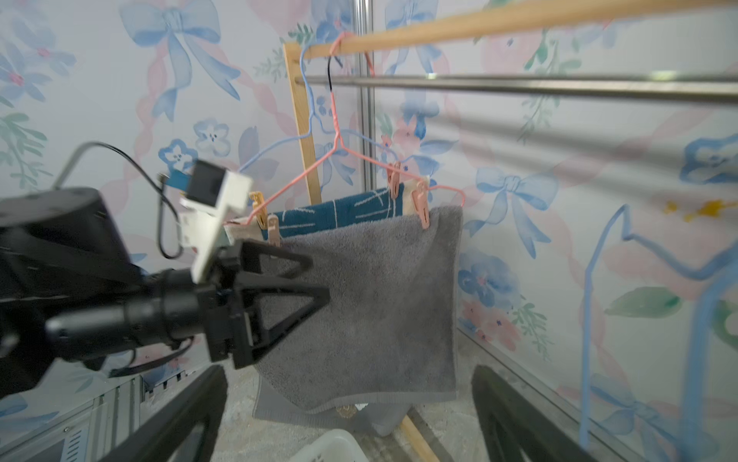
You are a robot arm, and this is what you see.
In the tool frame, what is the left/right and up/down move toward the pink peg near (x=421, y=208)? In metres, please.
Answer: The gripper should go 0.101m right and 0.059m down.
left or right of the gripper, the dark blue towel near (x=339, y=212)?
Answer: Left.
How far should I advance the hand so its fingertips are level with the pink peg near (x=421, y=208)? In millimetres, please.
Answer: The pink peg near (x=421, y=208) is 304mm ahead.
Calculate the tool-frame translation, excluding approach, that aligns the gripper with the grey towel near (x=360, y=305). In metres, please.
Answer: You'd move 0.009m right and 0.208m down.
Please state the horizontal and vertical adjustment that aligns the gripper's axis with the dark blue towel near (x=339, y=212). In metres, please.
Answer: Move the gripper 0.027m left and 0.080m down.
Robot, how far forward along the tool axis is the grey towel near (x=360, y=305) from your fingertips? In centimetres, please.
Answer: 27.2cm or so.
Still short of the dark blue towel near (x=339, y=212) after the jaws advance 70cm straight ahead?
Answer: nope
